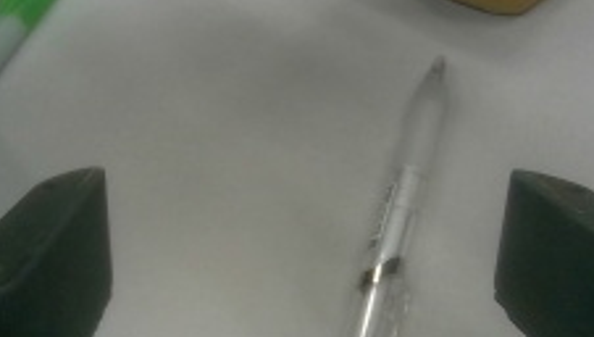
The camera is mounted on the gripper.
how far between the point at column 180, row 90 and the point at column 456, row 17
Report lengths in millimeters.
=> That's roughly 116 millimeters.
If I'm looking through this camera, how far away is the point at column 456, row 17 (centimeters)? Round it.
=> Depth: 23 centimeters.
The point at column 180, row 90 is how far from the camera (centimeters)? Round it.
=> About 24 centimeters from the camera.
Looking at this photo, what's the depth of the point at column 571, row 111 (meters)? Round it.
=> Looks like 0.20 meters.
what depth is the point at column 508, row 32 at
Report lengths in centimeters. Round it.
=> Roughly 22 centimeters.
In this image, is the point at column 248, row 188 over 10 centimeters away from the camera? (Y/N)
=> Y
